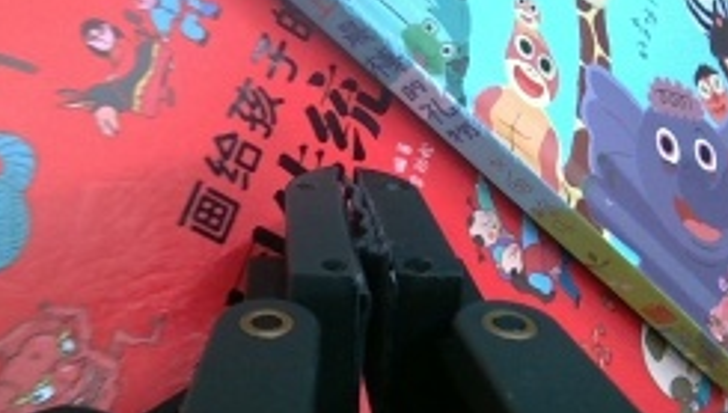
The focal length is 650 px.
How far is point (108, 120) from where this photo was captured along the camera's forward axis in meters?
0.103

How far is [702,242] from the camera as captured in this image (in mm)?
168

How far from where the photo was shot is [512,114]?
139mm

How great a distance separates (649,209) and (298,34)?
9.1 cm

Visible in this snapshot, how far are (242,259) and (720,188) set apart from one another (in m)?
0.130

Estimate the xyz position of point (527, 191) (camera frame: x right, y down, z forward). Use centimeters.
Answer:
(3.4, -0.3, 14.3)

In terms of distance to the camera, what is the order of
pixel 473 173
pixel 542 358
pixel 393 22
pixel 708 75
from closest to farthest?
pixel 542 358 < pixel 393 22 < pixel 473 173 < pixel 708 75

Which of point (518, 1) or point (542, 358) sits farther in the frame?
point (518, 1)

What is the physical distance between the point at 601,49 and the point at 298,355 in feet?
0.402

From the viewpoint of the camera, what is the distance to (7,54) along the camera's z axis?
3.78 inches

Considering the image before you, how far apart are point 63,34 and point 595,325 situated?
0.426 ft

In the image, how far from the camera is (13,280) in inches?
3.56

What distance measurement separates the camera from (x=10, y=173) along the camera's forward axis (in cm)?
9.3

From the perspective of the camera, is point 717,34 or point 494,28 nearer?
point 494,28

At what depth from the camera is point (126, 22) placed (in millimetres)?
108

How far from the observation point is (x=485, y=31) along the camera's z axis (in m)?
0.135

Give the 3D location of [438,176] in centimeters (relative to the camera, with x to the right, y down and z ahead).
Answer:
(1.5, -0.6, 14.0)

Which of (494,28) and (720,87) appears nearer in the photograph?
(494,28)

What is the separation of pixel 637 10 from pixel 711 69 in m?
0.031

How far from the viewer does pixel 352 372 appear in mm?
76

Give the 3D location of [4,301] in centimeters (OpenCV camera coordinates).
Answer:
(-5.3, 1.4, 8.9)

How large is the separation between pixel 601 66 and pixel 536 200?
1.46 inches

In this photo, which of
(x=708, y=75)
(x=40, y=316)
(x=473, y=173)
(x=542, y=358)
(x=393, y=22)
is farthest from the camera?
(x=708, y=75)
